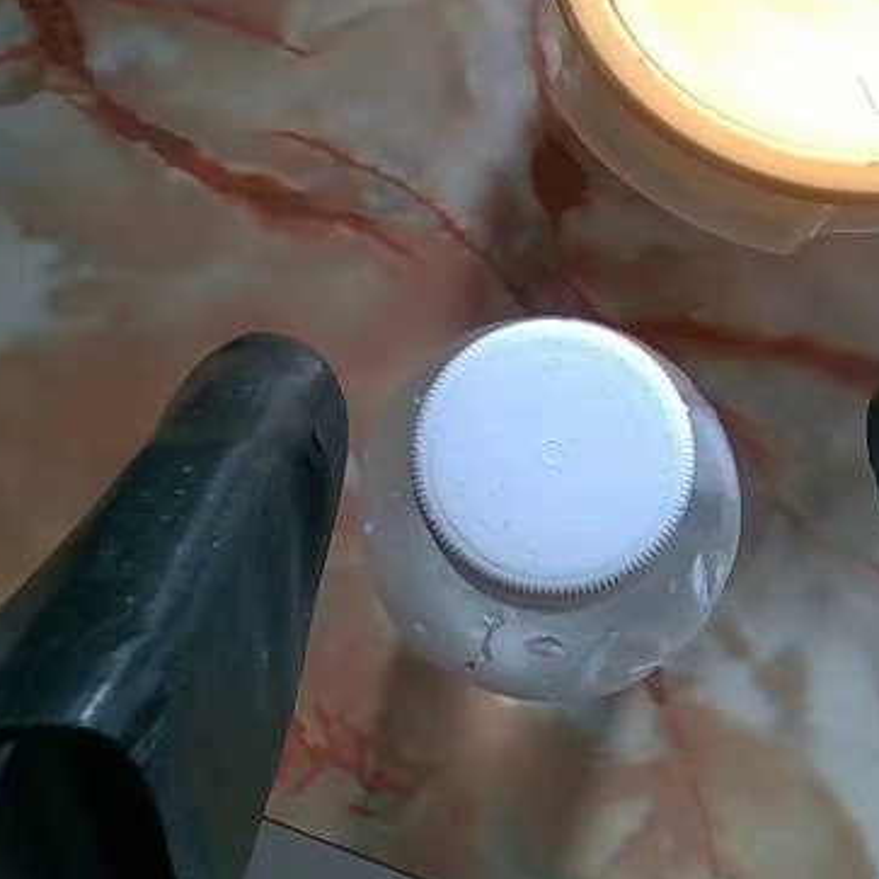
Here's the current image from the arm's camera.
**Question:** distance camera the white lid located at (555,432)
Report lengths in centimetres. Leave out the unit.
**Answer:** 9.8

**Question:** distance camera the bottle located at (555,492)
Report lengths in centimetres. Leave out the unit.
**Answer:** 9.7

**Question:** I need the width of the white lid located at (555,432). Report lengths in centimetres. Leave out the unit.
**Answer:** 2.8

